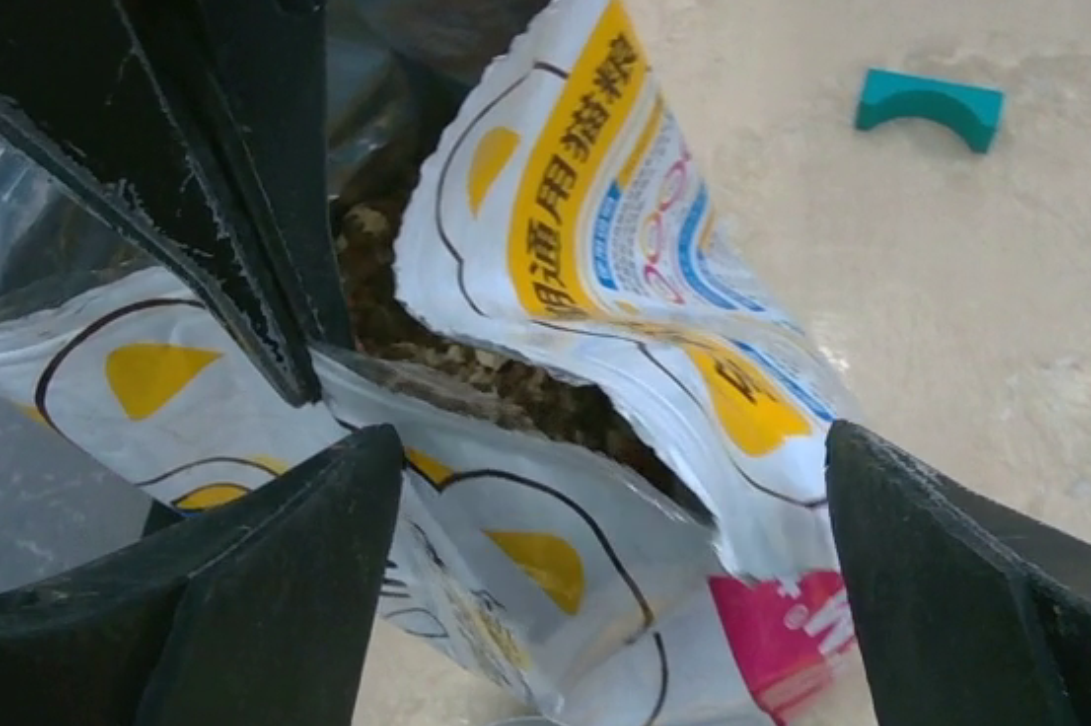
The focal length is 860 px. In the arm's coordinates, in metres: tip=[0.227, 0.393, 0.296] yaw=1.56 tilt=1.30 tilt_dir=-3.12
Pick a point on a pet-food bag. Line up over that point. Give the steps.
Pet-food bag: pixel (644, 588)
Spot straight below the gripper: (604, 490)
Gap right in the image ≈ 0.005 m
Gap up in the image ≈ -0.012 m
Image right, in the arm's axes = (cos(yaw), sin(yaw)) = (cos(1.56), sin(1.56)) = (0.011, 1.000)
Image up, in the arm's axes = (-sin(yaw), cos(yaw)) = (-1.000, 0.011)
Move = gap right * image right + gap up * image up = 0.005 * (0.011, 1.000) + (-0.012) * (-1.000, 0.011) = (0.012, 0.005) m
New position = tip + move = (0.227, 0.393) + (0.012, 0.005) = (0.239, 0.398) m
Length of the move = sqrt(0.012^2 + 0.005^2) = 0.013 m
Already lined up (within 0.02 m)? 0.013 < 0.02, so yes
